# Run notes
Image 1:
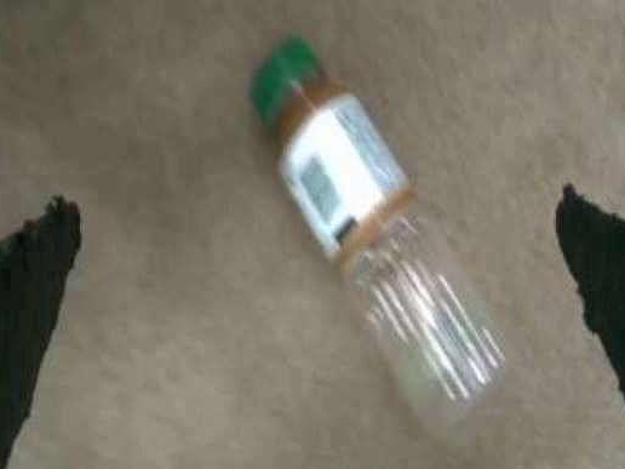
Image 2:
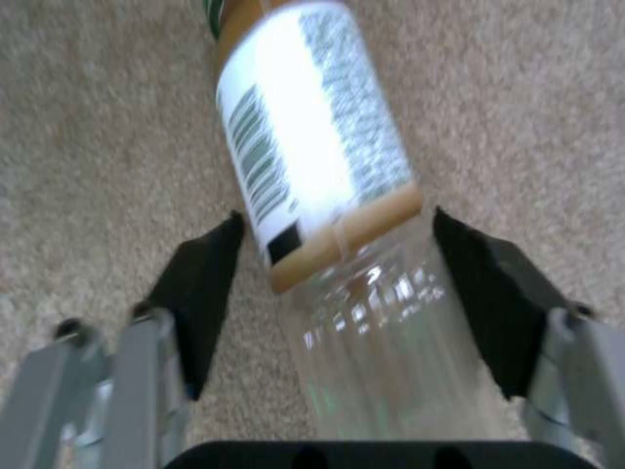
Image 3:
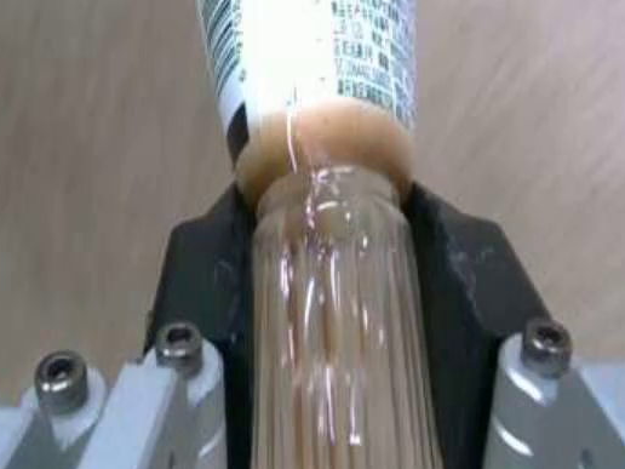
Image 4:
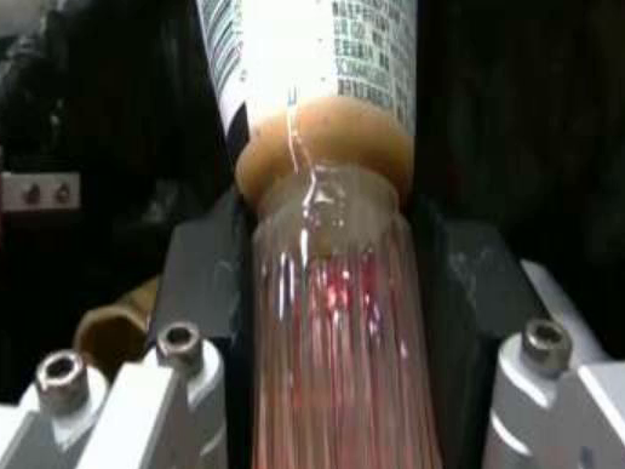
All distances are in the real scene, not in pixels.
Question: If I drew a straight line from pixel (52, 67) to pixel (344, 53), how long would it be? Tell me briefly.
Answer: That's roughly 4.8 inches.

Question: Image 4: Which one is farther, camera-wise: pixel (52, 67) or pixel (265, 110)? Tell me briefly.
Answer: That would be pixel (52, 67).

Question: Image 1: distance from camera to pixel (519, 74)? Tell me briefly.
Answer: Approximately 13.1 inches.

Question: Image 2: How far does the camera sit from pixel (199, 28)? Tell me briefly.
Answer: About 5.3 inches.

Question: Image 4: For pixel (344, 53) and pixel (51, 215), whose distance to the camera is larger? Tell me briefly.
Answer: Pixel (51, 215), by depth.

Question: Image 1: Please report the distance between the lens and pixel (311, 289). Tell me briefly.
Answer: Approximately 12.6 inches.

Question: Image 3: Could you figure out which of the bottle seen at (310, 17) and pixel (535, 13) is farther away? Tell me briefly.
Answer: Pixel (535, 13) sits farther back.

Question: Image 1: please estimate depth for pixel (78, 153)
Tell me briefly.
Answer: I'd say 13.2 inches.

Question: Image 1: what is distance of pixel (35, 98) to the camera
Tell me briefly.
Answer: Somewhere near 13.5 inches.

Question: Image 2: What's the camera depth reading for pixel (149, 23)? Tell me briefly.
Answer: I'd estimate 5.2 inches.

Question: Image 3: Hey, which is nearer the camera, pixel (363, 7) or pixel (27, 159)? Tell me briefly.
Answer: Pixel (363, 7) is nearer the lens.

